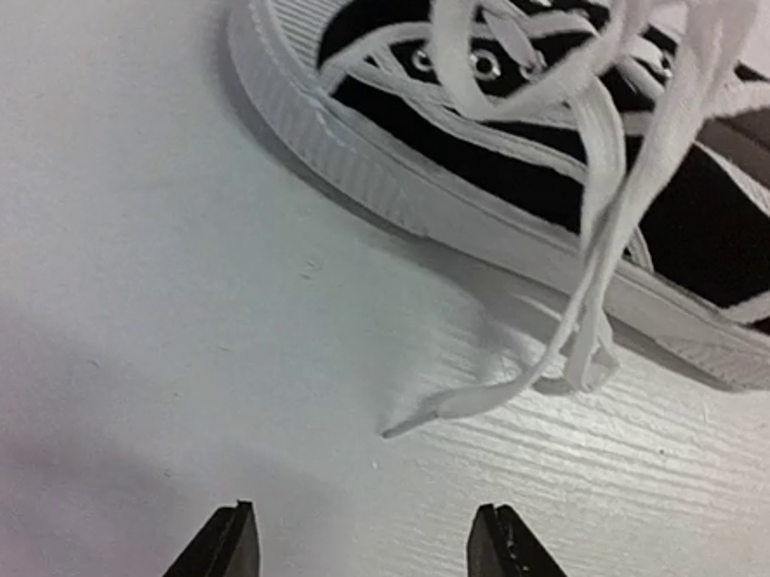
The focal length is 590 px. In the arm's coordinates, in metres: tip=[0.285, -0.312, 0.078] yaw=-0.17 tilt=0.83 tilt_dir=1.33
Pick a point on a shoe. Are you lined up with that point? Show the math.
Shoe: at (503, 110)
Spot straight below the gripper: (354, 499)
Offset right in the picture ~ 0.035 m
Offset up in the picture ~ 0.094 m
Picture right, in the arm's axes = (cos(yaw), sin(yaw)) = (cos(-0.17), sin(-0.17)) = (0.986, -0.169)
Picture up, in the arm's axes = (-sin(yaw), cos(yaw)) = (0.169, 0.986)
Move = offset right * picture right + offset up * picture up = 0.035 * (0.986, -0.169) + 0.094 * (0.169, 0.986) = (0.050, 0.087) m
New position = tip + move = (0.285, -0.312) + (0.050, 0.087) = (0.335, -0.225) m
Distance to move = sqrt(0.050**2 + 0.087**2) = 0.100 m
Lined up (within 0.02 m)? 0.100 >= 0.02, so no
